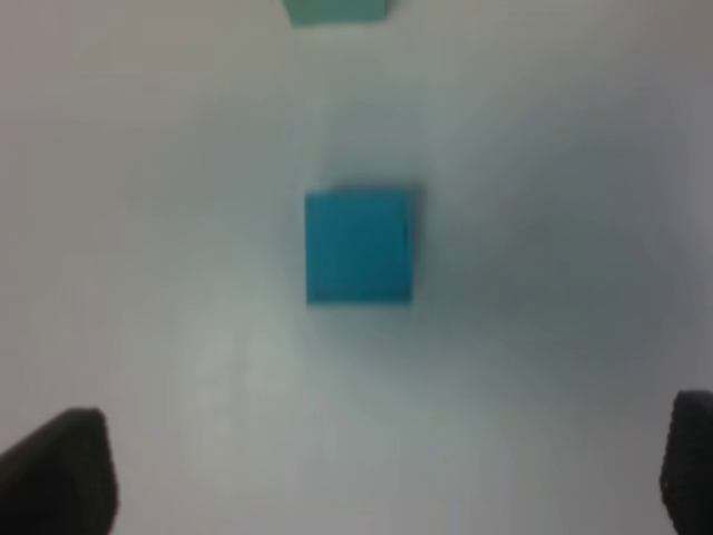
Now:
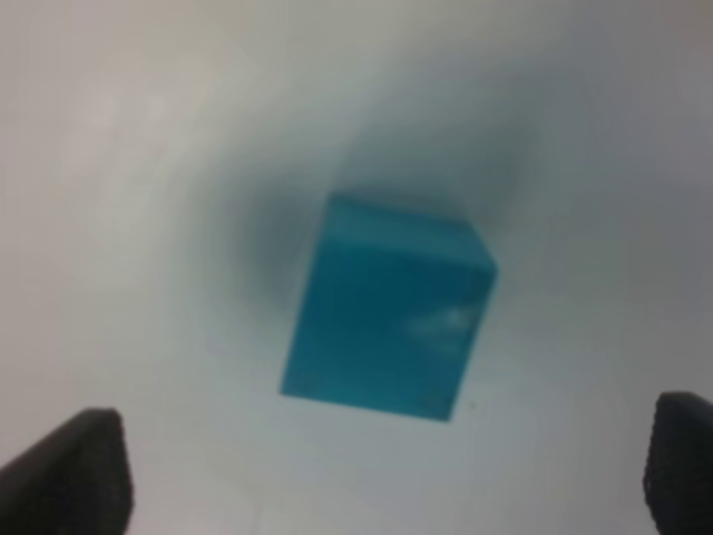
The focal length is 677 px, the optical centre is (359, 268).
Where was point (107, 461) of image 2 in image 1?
on the gripper
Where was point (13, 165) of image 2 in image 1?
[101, 218]
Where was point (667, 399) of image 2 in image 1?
on the gripper
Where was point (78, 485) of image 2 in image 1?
on the gripper
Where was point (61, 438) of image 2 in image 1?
on the gripper
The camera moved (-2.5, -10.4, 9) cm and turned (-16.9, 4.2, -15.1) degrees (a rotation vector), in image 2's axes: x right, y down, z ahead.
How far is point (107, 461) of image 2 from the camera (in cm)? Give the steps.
In image 1: it moves with the camera, so can't triangulate
Depth ≈ 10.9 cm
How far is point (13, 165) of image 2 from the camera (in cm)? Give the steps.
In image 1: (101, 218)
Lens distortion: small
With the camera's turn undone = (101, 218) rotated by (16.9, -4.2, 15.1) degrees = (70, -80)
Shift in y = -80 - 165 = -245 px
Pixels from centre = -80 - 268 = -348 px
Depth = (focal length × move down - pixels from centre × move ahead) / shift = (677 × (-10.4) - (-348) × 9) / (-245) = (-7040.8 - (-3132)) / (-245) = -3908.8 / (-245) = 16.0 cm
